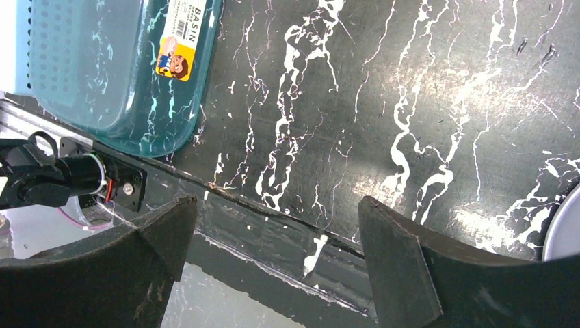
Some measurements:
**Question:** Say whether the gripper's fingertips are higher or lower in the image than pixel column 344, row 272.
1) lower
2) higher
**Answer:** 2

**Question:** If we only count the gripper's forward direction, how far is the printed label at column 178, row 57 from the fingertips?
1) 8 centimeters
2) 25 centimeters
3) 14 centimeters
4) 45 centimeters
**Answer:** 2

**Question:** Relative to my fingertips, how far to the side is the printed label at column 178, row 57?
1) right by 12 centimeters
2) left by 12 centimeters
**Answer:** 2

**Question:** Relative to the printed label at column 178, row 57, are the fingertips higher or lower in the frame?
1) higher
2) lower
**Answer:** 2

